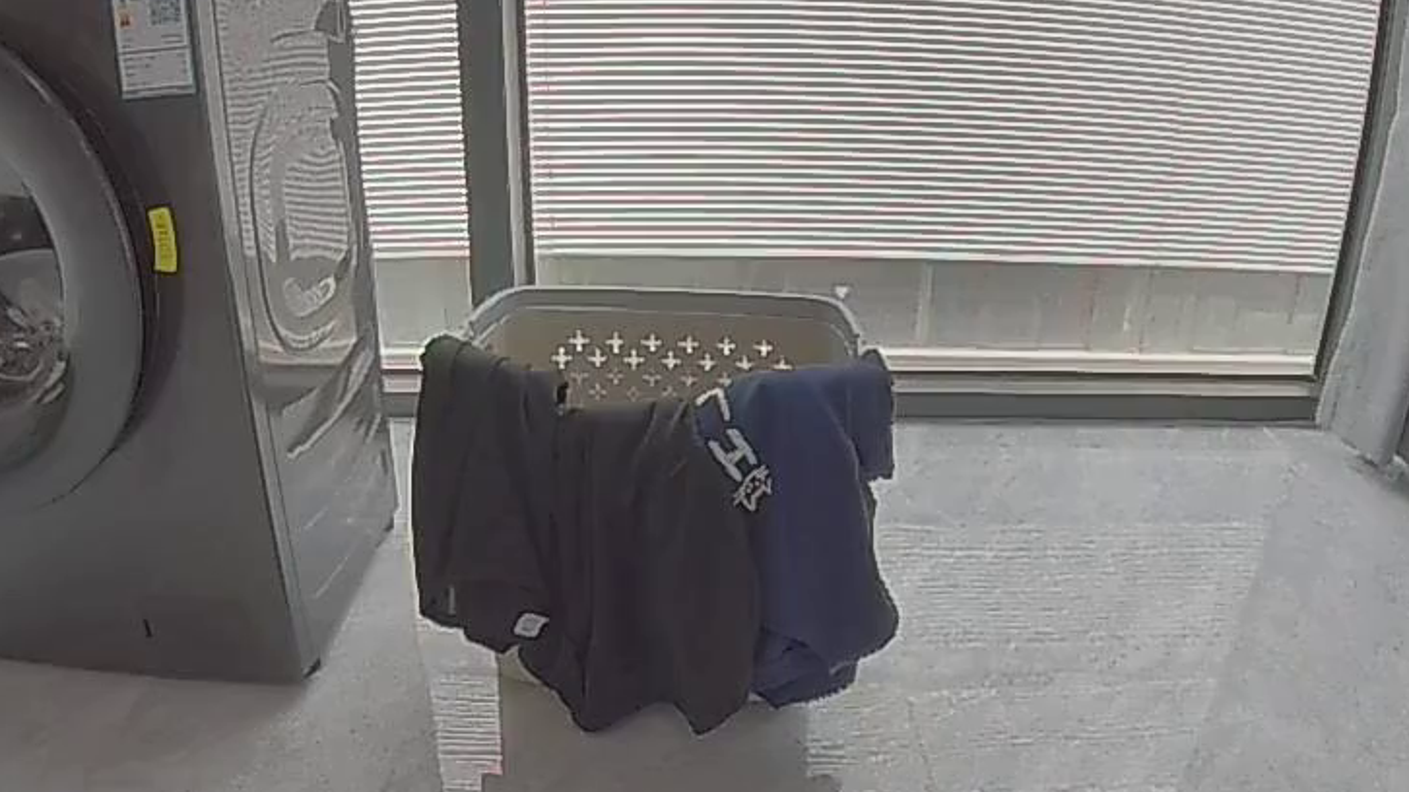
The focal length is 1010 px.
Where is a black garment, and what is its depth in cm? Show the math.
Pixel: (579, 542)
Endpoints: (414, 533), (748, 533)
Span in the image = 748 - 414 = 334 px
True span ≈ 29.2 cm
Distance from the camera = focal length × true span / span in the image = 1010 × 29.2 / 334 = 88.3 cm
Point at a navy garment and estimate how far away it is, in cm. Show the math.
Pixel: (812, 449)
Endpoints: (785, 370), (848, 684)
Span in the image = √((848 - 785)² + (684 - 370)²) = 320 px
True span ≈ 27.9 cm
Distance from the camera = focal length × true span / span in the image = 1010 × 27.9 / 320 = 88.1 cm
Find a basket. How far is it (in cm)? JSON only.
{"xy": [631, 344], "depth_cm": 109.2}
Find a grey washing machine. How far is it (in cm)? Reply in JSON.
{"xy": [22, 86], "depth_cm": 71.7}
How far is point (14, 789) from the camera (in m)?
0.860
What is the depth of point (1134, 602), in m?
1.123
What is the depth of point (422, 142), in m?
1.520
